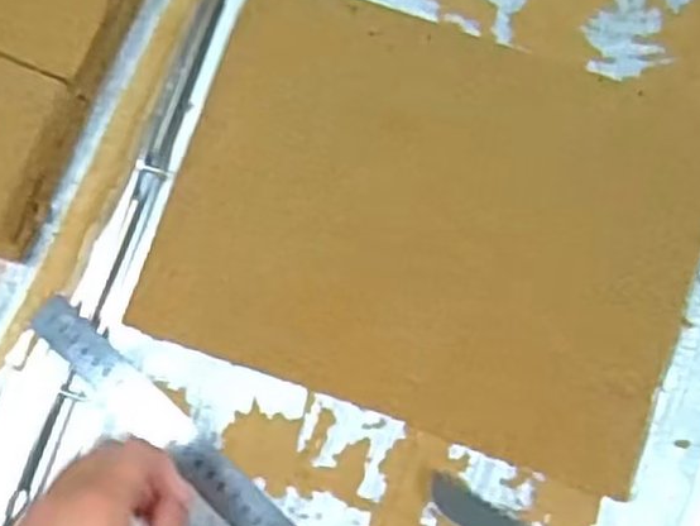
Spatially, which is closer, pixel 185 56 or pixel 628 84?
pixel 628 84

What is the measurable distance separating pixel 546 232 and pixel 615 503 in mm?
166

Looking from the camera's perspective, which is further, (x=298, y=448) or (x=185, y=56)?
(x=185, y=56)

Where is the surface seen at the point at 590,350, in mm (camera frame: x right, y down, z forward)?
(140, 51, 528)

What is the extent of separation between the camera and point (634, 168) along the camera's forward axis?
53.8 centimetres

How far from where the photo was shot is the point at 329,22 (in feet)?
1.87

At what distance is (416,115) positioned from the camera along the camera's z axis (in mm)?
565

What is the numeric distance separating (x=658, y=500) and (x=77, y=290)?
386 millimetres

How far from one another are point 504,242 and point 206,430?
214 mm

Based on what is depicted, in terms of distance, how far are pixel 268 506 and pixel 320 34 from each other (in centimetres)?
28.7

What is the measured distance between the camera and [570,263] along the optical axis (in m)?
0.54

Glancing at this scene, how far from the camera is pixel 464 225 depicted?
0.55 m

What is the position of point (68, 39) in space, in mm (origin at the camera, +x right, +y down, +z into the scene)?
(-178, -141, 599)

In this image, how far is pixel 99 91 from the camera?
0.61m

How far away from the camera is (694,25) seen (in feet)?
1.86

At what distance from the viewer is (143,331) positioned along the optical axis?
559 mm

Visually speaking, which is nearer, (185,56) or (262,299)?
(262,299)

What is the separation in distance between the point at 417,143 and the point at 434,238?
60 millimetres

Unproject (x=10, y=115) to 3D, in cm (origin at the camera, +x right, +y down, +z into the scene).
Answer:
(-21.3, -9.2, 59.3)

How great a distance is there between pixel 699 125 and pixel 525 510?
0.821 ft

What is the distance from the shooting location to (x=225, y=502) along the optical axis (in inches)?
21.61
